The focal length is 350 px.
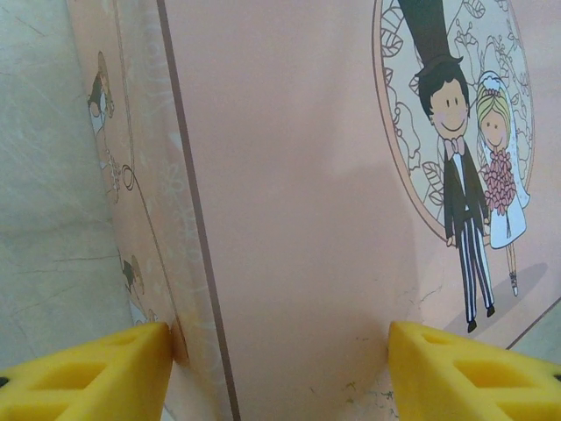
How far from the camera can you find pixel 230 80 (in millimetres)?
72

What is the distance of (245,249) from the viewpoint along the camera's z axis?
7.0 centimetres

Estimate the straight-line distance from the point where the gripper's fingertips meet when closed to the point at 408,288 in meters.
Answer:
0.04

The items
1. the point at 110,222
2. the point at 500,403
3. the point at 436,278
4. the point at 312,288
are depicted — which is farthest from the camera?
the point at 110,222

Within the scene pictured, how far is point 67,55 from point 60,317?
3.77 inches

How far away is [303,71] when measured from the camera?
0.08 metres

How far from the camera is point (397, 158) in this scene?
0.331ft

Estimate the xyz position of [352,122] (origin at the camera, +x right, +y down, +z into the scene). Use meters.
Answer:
(0.020, -0.023, 0.090)

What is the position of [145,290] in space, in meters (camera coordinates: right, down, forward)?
(-0.038, 0.023, 0.101)

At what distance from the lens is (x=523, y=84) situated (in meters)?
0.15

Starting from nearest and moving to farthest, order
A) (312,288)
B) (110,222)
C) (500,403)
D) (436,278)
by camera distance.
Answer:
(500,403), (312,288), (436,278), (110,222)

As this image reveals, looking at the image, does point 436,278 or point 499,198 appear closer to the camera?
point 436,278

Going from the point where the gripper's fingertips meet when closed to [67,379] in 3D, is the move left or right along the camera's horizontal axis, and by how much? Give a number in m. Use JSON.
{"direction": "left", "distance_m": 0.044}

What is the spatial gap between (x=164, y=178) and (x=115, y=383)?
39 millimetres

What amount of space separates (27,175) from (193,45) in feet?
0.29

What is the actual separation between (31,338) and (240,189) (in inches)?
4.02

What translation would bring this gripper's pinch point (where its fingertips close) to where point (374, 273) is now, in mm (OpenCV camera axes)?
(26, -18, 1)

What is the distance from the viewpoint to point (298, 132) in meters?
0.08

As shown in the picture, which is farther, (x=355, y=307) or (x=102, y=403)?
(x=355, y=307)

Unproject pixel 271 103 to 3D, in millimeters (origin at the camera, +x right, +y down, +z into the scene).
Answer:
(-1, -24, 75)

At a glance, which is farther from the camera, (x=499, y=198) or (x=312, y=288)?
(x=499, y=198)

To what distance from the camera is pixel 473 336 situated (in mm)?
122

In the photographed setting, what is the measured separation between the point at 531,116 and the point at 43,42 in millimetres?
208

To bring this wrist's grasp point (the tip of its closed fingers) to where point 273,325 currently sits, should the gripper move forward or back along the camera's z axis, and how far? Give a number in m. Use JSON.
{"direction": "back", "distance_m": 0.020}

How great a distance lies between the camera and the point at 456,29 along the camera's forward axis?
0.12m

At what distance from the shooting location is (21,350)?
11.5 cm

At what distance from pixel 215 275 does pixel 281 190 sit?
0.02 m
